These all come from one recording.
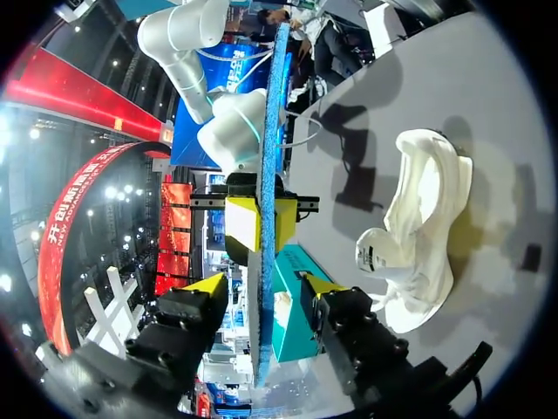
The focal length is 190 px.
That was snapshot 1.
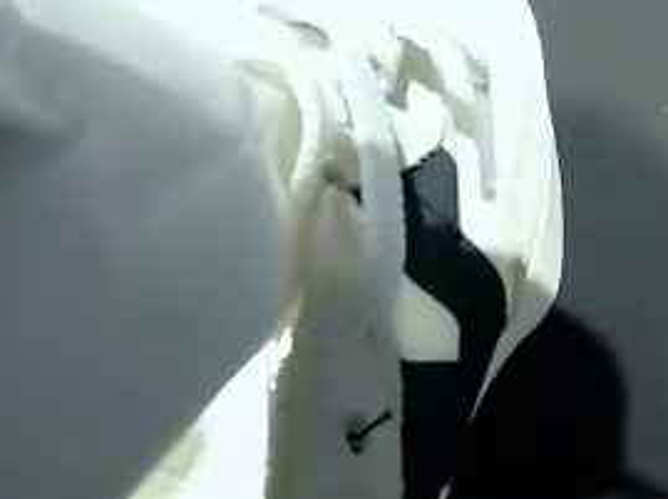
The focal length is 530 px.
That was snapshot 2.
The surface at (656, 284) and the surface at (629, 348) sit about 0.02 m from each other.
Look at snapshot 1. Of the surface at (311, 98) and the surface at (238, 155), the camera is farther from the surface at (311, 98).
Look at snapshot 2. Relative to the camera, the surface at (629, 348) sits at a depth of 0.13 m.
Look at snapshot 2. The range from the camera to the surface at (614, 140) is 0.14 m.
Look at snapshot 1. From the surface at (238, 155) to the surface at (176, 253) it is 7.11 m.
